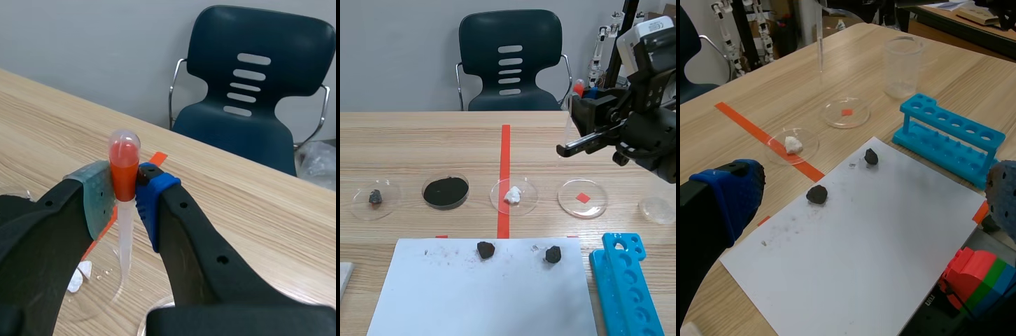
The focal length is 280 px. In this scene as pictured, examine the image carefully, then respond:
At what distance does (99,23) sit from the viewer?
903 mm

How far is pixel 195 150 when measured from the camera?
468 mm

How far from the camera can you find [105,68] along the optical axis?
3.354 feet

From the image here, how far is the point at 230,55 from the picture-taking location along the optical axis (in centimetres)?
93.1

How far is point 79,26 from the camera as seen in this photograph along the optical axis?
89.6 centimetres

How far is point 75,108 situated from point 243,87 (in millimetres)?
693

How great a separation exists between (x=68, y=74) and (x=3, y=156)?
0.701 metres

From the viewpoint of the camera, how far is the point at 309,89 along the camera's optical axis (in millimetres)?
916

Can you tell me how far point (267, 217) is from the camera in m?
0.385

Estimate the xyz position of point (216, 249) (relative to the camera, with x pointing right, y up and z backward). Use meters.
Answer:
(0.012, -0.020, -0.068)

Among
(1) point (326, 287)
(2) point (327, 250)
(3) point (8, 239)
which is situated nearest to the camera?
(3) point (8, 239)

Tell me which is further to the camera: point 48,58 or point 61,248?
point 48,58

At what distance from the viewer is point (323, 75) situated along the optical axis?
86.9 cm

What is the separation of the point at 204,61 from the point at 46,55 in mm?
559

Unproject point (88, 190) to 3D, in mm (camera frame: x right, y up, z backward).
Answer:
(-29, -8, -97)

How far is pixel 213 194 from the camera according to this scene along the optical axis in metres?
0.403

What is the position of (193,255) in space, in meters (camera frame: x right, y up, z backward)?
(0.006, -0.021, -0.067)

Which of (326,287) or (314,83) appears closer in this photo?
(326,287)

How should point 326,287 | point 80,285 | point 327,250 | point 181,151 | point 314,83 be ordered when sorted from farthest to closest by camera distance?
point 314,83
point 181,151
point 327,250
point 326,287
point 80,285

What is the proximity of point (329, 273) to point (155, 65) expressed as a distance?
2.993 feet

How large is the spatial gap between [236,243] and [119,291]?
6.07 inches

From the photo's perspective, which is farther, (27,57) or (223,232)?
(27,57)

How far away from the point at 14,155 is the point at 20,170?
0.039 meters
